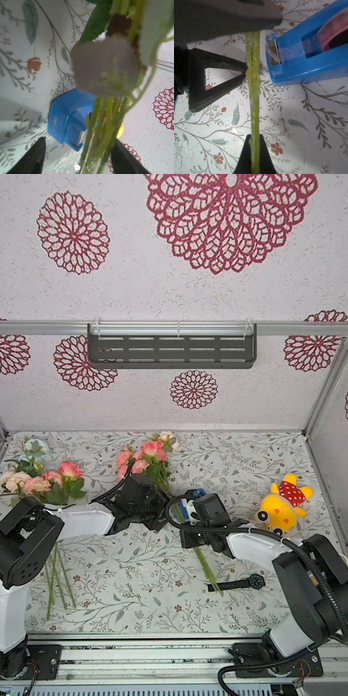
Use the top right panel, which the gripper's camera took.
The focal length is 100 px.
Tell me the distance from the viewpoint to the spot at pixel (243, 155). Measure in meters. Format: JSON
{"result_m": 0.068}
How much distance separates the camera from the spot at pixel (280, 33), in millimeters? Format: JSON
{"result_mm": 141}
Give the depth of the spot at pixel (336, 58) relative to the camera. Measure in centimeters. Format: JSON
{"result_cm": 8.5}
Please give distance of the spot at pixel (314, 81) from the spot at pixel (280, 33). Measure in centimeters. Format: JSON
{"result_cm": 7.7}
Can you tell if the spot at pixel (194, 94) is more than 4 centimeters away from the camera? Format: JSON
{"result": true}
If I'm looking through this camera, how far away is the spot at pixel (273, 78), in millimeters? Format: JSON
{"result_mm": 109}
